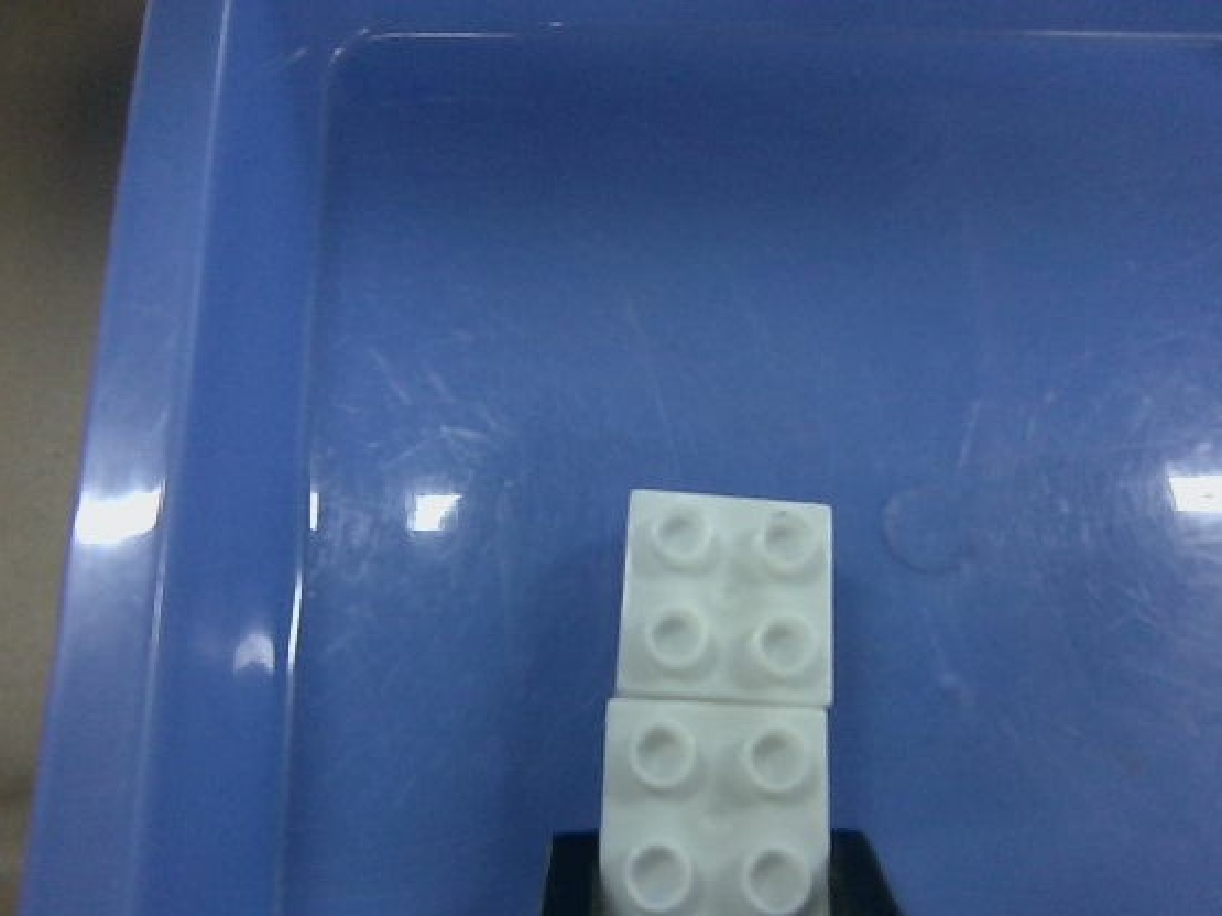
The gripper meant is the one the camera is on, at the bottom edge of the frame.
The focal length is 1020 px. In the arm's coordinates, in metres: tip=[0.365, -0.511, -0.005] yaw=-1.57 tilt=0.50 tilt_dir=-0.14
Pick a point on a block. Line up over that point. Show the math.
Block: pixel (712, 835)
Going straight down, the gripper lands at: (709, 904)
Gap right in the image ≈ -0.002 m
Gap up in the image ≈ 0.008 m
Image right, in the arm's axes = (cos(yaw), sin(yaw)) = (cos(-1.57), sin(-1.57)) = (0.001, -1.000)
Image up, in the arm's axes = (-sin(yaw), cos(yaw)) = (1.000, 0.001)
Move = gap right * image right + gap up * image up = -0.002 * (0.001, -1.000) + 0.008 * (1.000, 0.001) = (0.008, 0.002) m
Goal = tip + move = (0.365, -0.511) + (0.008, 0.002) = (0.373, -0.509) m
Length of the move = sqrt(0.008^2 + 0.002^2) = 0.008 m
Already lined up (within 0.02 m)? 0.008 < 0.02, so yes
